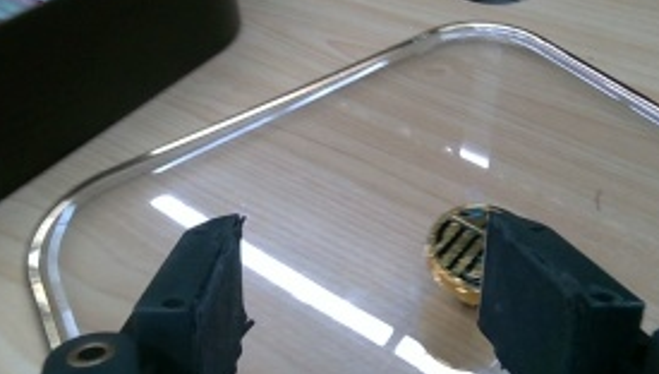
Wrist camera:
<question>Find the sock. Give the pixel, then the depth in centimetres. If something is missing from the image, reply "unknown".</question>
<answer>unknown</answer>
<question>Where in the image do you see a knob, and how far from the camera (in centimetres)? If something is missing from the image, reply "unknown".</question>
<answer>x=456, y=250, 15 cm</answer>
